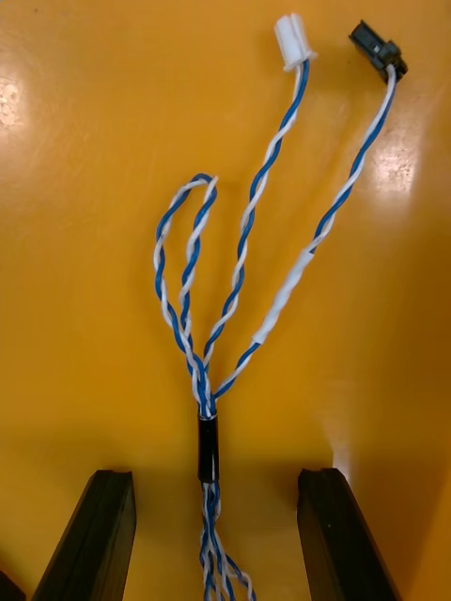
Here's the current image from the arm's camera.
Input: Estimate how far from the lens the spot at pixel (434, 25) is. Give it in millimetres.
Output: 75
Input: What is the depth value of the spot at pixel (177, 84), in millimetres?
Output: 76
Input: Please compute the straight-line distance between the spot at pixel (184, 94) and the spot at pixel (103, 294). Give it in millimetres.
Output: 47
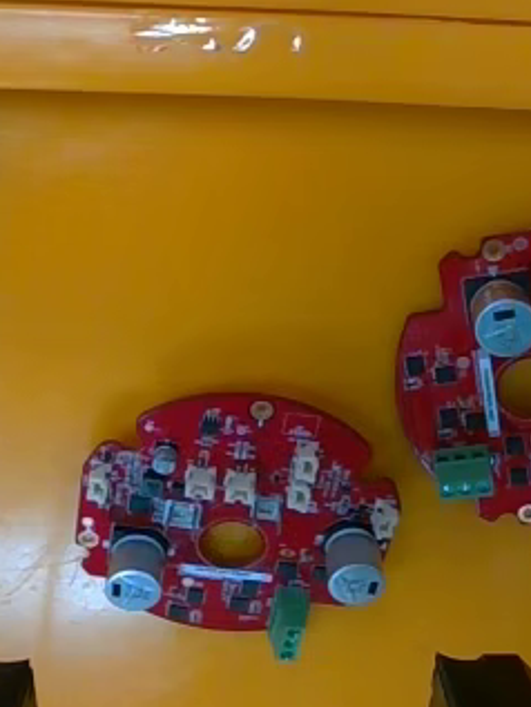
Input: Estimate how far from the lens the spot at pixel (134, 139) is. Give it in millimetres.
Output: 222
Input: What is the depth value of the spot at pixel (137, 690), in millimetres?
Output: 299
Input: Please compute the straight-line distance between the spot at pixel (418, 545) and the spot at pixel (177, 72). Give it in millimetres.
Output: 177
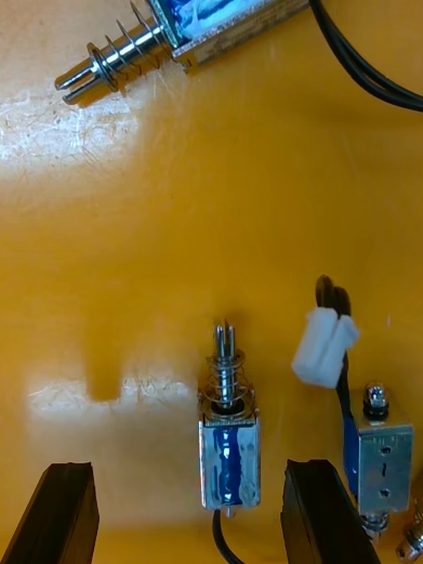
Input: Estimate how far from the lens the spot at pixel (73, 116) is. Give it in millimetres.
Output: 89
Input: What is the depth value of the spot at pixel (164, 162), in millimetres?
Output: 93
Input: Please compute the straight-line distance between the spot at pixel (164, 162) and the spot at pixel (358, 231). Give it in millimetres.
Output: 47
